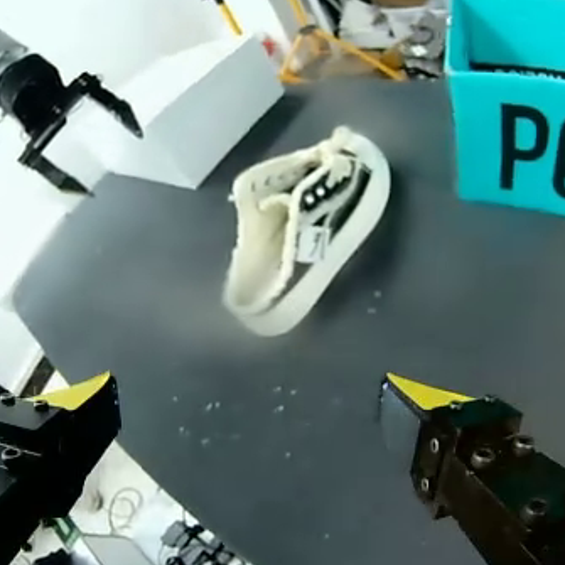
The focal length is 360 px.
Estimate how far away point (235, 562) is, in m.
0.68
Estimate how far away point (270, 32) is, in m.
2.12
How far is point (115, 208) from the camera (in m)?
0.68
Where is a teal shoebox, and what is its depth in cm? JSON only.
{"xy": [521, 49], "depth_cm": 34.2}
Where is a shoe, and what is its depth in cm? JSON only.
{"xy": [311, 203], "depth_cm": 31.9}
